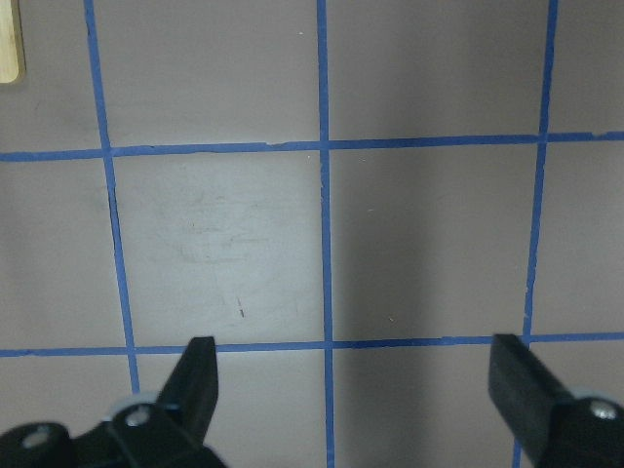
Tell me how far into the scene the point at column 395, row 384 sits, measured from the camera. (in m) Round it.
0.56m, roughly.

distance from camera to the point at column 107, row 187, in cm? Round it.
Maybe 50cm.

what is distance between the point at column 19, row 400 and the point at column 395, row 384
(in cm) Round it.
Just about 47cm.

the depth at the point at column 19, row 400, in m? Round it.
The camera is 0.56m from the point at column 19, row 400.

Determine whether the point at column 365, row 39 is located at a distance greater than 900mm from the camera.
Nope.

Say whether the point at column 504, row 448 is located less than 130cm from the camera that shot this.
Yep.

